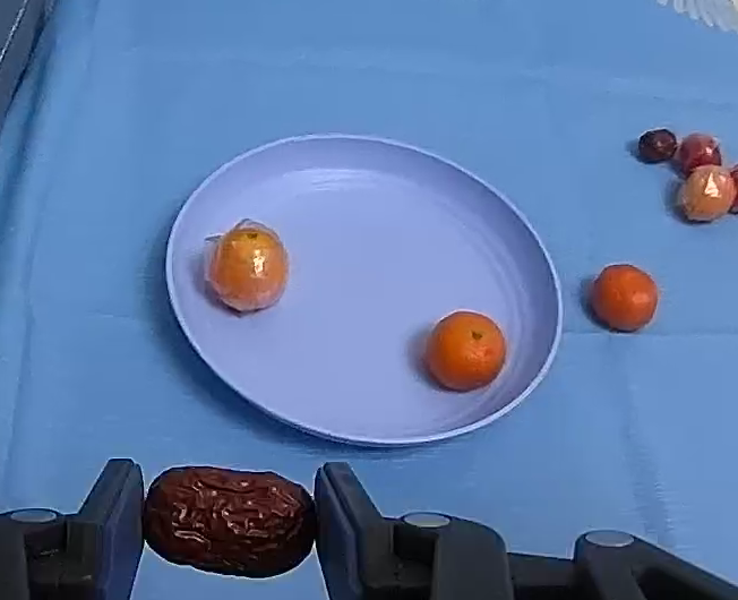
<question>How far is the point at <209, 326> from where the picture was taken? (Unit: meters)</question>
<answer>Approx. 0.396 meters</answer>
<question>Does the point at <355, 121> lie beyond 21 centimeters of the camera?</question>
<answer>Yes</answer>
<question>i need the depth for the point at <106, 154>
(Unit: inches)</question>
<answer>Approx. 18.4 inches</answer>
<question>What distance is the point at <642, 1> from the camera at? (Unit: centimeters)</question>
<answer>Approx. 68.8 centimeters</answer>
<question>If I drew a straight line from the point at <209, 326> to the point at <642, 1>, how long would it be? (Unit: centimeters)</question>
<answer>Approx. 51.4 centimeters</answer>
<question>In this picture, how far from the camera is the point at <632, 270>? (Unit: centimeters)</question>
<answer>Approx. 44.9 centimeters</answer>
